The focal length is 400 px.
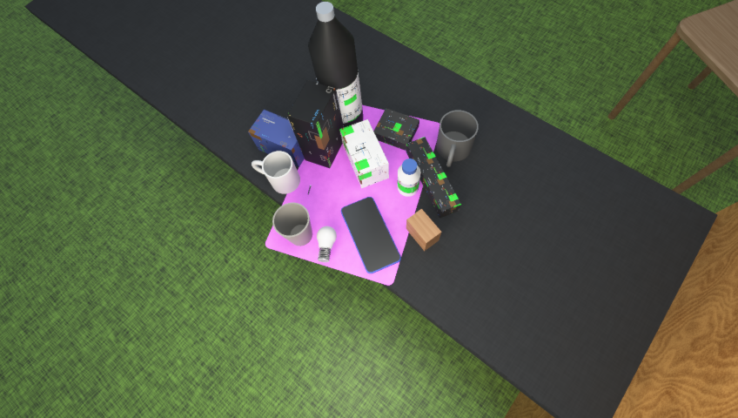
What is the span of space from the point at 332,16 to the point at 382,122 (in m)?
0.286

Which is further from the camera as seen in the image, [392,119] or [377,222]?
[392,119]

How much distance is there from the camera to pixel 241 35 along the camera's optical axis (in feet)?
3.588

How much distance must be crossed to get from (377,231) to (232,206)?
3.025 feet

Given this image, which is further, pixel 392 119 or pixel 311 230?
pixel 392 119

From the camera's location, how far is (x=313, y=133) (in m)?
0.789

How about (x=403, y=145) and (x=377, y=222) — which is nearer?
(x=377, y=222)

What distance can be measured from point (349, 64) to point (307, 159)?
0.249 meters

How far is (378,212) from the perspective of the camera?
853mm

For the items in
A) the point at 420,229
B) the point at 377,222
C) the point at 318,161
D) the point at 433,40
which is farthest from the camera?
the point at 433,40

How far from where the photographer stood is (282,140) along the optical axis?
858 mm

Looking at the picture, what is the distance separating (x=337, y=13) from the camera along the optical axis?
110.4cm

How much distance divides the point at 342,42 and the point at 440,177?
0.332 meters

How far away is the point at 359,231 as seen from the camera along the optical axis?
0.838 metres

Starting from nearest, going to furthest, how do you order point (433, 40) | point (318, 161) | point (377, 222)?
point (377, 222), point (318, 161), point (433, 40)

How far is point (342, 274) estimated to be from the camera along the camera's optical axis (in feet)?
4.711

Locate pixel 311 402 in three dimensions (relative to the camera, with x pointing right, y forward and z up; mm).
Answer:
(-186, 1277, -622)

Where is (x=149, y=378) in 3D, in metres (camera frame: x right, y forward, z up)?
(-0.739, 1.336, -0.569)

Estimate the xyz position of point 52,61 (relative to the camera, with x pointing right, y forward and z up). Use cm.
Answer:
(-154.4, 194.0, 72.0)

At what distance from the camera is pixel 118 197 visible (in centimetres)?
161.8

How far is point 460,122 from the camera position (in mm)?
889

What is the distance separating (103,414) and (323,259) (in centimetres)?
108.9

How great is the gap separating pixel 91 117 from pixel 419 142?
1656 mm
